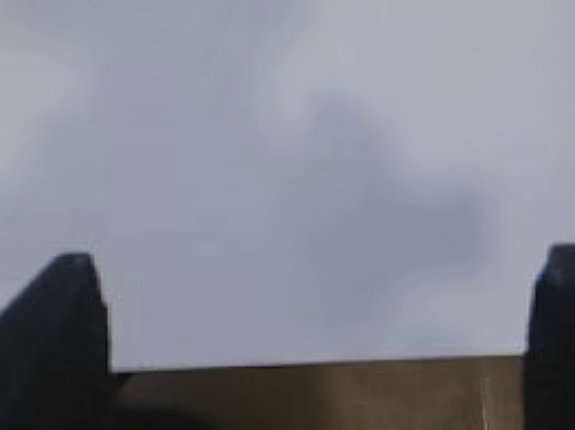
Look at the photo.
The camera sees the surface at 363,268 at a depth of 341 millimetres.
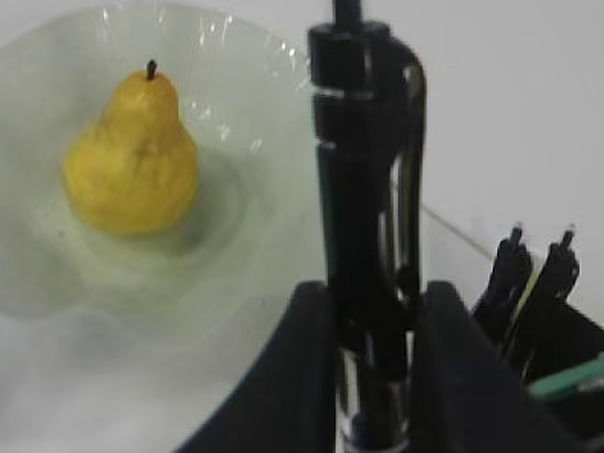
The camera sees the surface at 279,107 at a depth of 463 millimetres.
